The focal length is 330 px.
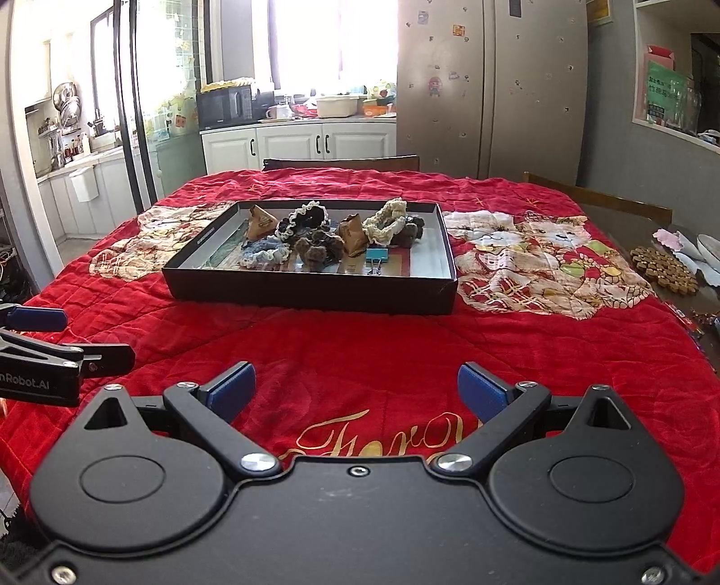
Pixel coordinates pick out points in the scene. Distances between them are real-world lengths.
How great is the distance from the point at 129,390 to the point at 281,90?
2390 millimetres

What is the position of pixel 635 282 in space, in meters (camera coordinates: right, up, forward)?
(0.387, 0.000, 0.348)

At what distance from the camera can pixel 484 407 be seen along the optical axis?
0.10 m

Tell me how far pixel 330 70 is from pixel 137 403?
2521 mm

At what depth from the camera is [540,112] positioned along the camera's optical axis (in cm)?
122.8

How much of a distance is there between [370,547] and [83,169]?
329.2 cm

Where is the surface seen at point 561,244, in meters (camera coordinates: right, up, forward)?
(0.314, 0.059, 0.446)

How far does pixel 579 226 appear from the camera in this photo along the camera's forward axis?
0.49 m

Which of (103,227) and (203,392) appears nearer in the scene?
(203,392)

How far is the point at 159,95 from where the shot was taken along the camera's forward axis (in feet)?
5.58

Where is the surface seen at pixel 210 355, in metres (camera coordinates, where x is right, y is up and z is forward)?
(-0.133, -0.066, 0.279)

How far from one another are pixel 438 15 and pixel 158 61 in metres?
1.79

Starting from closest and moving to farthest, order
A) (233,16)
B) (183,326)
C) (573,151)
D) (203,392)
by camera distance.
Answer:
(203,392) → (183,326) → (573,151) → (233,16)

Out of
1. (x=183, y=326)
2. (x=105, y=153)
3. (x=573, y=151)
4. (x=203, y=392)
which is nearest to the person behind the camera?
(x=203, y=392)

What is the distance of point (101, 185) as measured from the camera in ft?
7.17

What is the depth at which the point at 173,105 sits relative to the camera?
1843mm

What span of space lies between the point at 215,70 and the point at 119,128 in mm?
991

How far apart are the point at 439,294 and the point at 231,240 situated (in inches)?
12.41

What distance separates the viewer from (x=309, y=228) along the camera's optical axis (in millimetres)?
436

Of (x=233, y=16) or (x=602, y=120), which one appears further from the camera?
(x=233, y=16)

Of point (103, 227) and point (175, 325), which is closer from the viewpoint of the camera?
point (175, 325)

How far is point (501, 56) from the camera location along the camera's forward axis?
3.731 ft

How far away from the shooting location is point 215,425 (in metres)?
0.07
